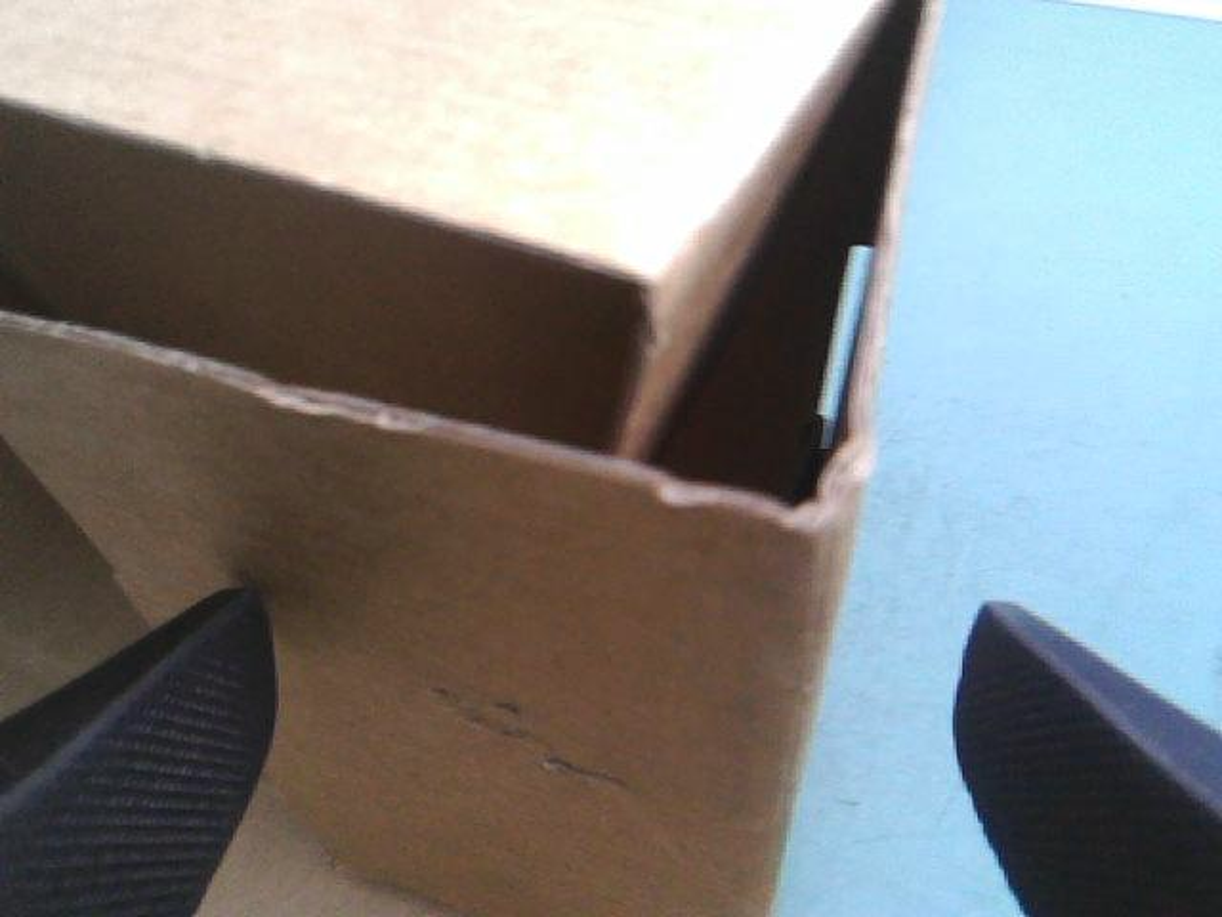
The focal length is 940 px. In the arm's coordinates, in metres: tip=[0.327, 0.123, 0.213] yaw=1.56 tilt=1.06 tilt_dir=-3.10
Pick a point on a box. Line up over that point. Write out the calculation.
Box: pixel (548, 644)
Going straight down, the gripper lands at: (648, 914)
Gap right in the picture ≈ -0.007 m
Gap up in the picture ≈ -0.006 m, ignoring height (the point only appears above the landing spot because of the viewpoint)
Picture right, in the arm's axes = (cos(yaw), sin(yaw)) = (cos(1.56), sin(1.56)) = (0.011, 1.000)
Picture up, in the arm's axes = (-sin(yaw), cos(yaw)) = (-1.000, 0.011)
Move = gap right × picture right + gap up × picture up = -0.007 × (0.011, 1.000) + (-0.006) × (-1.000, 0.011) = (0.006, -0.007) m
New position = tip + move = (0.327, 0.123) + (0.006, -0.007) = (0.333, 0.116) m
Length of the move = √(0.006² + (-0.007)²) = 0.009 m
Lined up before moving (within 0.02 m)? 0.009 < 0.02, so yes
